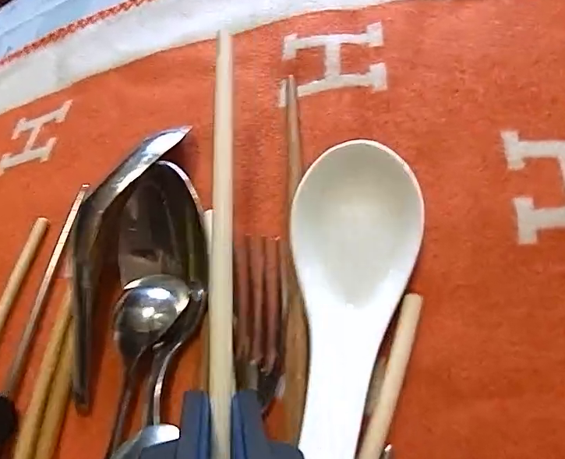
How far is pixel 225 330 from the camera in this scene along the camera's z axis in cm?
13.8

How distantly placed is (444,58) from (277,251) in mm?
107

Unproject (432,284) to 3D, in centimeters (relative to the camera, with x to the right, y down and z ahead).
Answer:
(4.6, 1.6, 13.9)

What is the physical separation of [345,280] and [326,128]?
0.069 m

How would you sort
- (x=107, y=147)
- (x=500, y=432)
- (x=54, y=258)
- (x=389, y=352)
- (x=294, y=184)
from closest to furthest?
(x=500, y=432)
(x=389, y=352)
(x=294, y=184)
(x=54, y=258)
(x=107, y=147)

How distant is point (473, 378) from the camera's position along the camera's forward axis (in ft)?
0.400

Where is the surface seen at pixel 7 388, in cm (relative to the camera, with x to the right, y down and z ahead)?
(-11.2, 6.4, 16.4)

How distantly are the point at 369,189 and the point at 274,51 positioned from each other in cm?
10.2

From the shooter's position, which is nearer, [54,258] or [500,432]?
[500,432]

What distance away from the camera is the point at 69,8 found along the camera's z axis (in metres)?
0.340

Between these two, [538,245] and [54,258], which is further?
[54,258]

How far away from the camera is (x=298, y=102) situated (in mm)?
192

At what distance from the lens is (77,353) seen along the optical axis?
155mm

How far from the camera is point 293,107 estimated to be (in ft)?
0.623

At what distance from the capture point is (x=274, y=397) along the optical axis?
0.134m

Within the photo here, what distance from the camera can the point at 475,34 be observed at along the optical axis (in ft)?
0.600

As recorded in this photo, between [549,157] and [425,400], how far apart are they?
0.093 m
